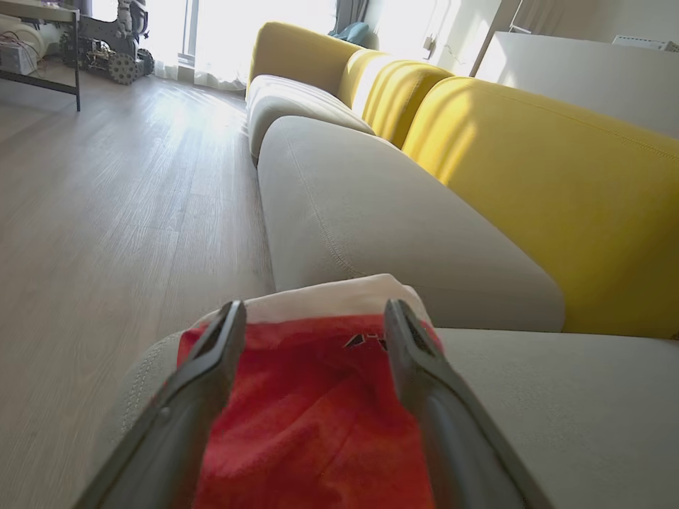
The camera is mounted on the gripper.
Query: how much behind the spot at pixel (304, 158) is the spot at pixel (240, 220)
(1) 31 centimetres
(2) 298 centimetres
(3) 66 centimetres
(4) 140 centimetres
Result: 1
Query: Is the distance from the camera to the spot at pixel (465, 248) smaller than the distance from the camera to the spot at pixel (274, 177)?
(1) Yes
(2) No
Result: 1
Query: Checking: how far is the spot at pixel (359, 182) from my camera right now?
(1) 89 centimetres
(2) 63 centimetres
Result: 1
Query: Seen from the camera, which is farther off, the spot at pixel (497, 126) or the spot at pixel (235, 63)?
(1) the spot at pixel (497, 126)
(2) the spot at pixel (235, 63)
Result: 2
